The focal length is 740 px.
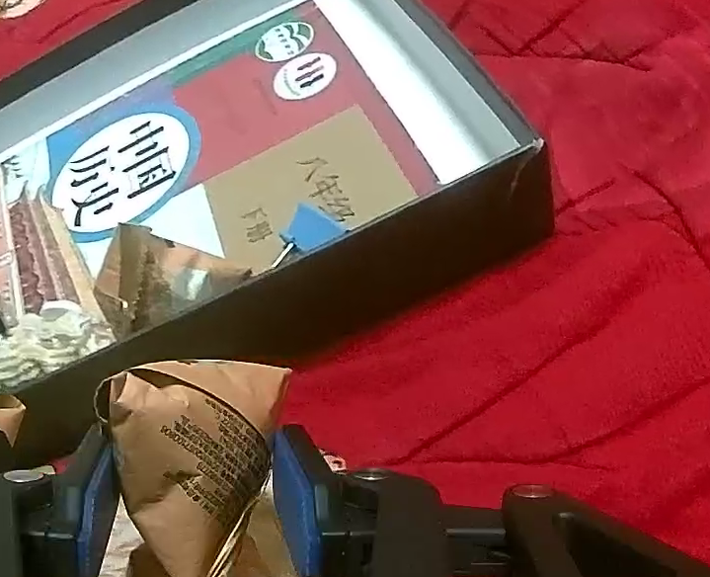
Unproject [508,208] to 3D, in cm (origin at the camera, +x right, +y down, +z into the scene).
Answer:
(4.8, -2.4, 22.6)

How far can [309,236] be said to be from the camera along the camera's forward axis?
25.8 cm

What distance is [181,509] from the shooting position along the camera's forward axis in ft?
0.429

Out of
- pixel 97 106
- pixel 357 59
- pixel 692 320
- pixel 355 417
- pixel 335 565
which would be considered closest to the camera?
pixel 335 565

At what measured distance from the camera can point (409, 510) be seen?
0.090 meters

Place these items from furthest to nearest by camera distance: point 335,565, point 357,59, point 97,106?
1. point 97,106
2. point 357,59
3. point 335,565

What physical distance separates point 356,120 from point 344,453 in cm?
14.3

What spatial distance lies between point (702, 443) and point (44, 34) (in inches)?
18.44

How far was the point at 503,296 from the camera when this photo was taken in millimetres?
232

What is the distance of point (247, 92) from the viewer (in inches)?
13.01

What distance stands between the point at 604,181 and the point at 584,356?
0.070 m

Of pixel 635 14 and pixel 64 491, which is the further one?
pixel 635 14

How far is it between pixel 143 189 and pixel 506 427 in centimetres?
19.5

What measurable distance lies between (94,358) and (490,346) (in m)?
0.121

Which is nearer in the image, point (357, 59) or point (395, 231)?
point (395, 231)

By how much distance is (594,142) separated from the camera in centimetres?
25.8

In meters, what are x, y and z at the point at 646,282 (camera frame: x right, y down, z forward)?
(0.089, -0.001, 0.212)

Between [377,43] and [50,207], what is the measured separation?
0.564 ft

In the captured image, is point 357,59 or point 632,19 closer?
point 632,19

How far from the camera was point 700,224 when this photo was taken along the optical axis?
21.3cm

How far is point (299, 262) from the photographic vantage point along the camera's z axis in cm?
21.3

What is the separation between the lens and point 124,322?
8.94 inches

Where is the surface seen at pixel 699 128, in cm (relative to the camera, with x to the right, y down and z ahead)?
(12.3, -5.3, 23.4)
